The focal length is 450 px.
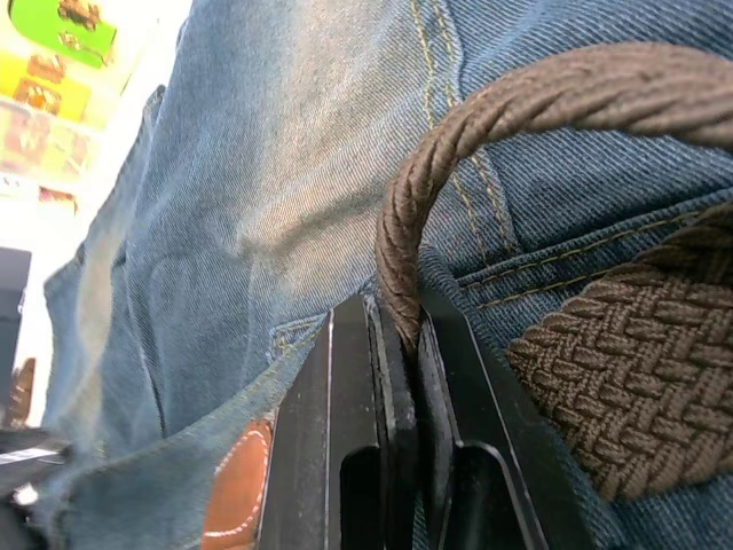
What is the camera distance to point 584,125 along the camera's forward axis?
64 mm

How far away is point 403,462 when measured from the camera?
0.201 feet

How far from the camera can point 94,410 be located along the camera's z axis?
0.261 metres

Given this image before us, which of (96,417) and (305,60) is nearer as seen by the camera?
(305,60)

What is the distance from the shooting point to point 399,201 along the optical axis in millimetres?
74

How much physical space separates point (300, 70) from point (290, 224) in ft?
0.209

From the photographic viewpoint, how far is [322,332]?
72mm

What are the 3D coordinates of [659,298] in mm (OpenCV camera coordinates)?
(48, 5, 71)

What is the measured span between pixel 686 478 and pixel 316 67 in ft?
0.504

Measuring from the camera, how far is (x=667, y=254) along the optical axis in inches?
2.81

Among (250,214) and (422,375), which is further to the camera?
(250,214)

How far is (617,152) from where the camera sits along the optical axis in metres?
0.081

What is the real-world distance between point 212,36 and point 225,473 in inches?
8.05

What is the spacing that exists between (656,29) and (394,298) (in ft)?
0.204

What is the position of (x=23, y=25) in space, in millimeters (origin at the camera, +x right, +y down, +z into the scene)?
(-287, -203, 379)

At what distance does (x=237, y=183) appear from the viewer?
0.182 metres

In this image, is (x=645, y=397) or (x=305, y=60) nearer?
(x=645, y=397)

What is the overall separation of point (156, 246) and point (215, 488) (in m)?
0.127

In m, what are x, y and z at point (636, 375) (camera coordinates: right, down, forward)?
(0.044, 0.017, 0.070)

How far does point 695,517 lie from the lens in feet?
0.213

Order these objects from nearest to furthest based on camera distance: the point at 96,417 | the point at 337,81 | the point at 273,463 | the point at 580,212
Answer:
the point at 273,463 < the point at 580,212 < the point at 337,81 < the point at 96,417

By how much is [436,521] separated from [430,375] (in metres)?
0.020

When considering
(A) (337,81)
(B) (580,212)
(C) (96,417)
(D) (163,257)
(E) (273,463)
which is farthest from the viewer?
(C) (96,417)
